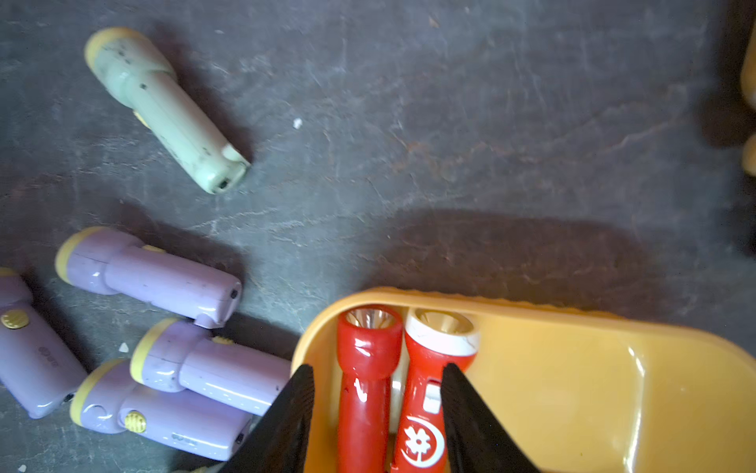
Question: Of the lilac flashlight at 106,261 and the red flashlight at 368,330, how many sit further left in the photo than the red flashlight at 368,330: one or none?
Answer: one

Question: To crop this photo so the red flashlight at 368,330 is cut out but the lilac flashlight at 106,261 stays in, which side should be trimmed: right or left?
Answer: right

